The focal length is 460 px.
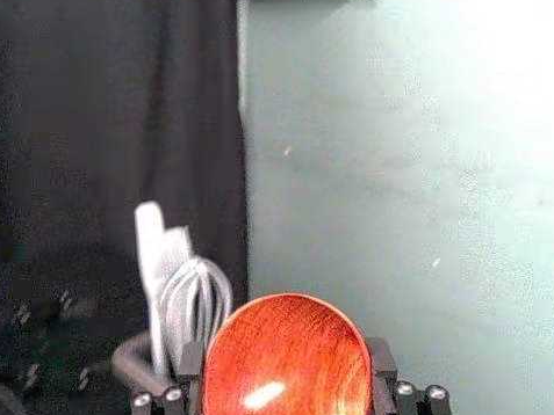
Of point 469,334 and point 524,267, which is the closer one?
point 524,267

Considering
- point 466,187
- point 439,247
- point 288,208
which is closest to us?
point 466,187

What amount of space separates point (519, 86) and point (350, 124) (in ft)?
0.883

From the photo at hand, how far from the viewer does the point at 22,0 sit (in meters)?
0.685

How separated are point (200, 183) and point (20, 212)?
1.138 ft

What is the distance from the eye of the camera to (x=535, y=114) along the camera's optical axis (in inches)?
24.62

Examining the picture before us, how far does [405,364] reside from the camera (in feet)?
2.809

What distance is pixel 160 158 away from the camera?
0.909 metres

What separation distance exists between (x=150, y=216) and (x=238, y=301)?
2.457ft

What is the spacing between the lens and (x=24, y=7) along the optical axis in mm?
689

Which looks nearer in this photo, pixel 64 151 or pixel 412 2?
pixel 412 2

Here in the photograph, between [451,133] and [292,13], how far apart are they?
14.22 inches

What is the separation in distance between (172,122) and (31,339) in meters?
0.564

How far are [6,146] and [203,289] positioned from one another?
1.970 ft

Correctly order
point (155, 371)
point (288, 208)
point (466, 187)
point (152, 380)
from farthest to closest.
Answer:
point (288, 208) → point (466, 187) → point (155, 371) → point (152, 380)

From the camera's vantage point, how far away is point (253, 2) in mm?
867

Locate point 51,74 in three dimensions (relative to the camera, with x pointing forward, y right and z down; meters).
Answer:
(0.743, -0.381, -0.225)

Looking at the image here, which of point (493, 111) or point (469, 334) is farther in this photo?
point (469, 334)

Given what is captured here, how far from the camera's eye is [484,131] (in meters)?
0.671

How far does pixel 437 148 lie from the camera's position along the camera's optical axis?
0.721m

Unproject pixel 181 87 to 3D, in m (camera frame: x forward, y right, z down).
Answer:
(0.878, -0.187, -0.236)

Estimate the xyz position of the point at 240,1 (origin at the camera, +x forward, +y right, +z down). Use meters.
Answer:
(0.871, -0.070, -0.402)

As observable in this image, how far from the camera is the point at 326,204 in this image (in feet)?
2.883
